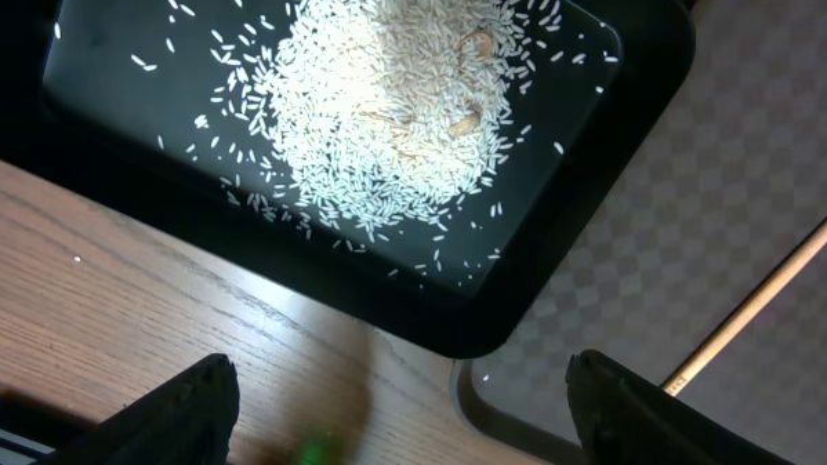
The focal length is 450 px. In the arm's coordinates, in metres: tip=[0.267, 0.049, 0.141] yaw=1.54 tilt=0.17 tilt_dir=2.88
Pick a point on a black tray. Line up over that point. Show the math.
Black tray: pixel (26, 126)
Where the gripper would land: (387, 199)
Error right in the picture ~ -0.174 m
Error up in the picture ~ 0.039 m
Picture right, in the arm's axes = (cos(yaw), sin(yaw)) = (cos(1.54), sin(1.54)) = (0.031, 1.000)
Picture up, in the arm's axes = (-sin(yaw), cos(yaw)) = (-1.000, 0.031)
Move = error right * picture right + error up * picture up = -0.174 * (0.031, 1.000) + 0.039 * (-1.000, 0.031) = (-0.044, -0.173) m
Goal = tip + move = (0.267, 0.049) + (-0.044, -0.173) = (0.223, -0.124) m
Distance to move = sqrt((-0.044)**2 + (-0.173)**2) = 0.179 m
Lined up before the move (within 0.02 m)? 0.179 >= 0.02, so no
